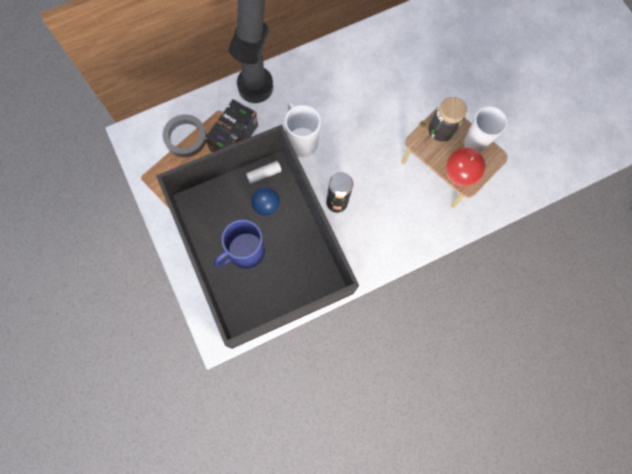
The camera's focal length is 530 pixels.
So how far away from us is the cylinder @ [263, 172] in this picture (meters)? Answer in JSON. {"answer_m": 1.24}
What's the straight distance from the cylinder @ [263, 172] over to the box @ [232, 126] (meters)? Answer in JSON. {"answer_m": 0.13}
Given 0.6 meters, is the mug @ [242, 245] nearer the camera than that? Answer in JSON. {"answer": false}
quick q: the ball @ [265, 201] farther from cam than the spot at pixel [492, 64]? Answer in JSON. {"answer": false}
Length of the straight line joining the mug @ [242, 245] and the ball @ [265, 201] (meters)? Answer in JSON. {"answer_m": 0.12}
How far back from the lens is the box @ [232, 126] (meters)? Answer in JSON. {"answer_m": 1.22}
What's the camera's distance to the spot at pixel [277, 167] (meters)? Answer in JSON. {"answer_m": 1.25}
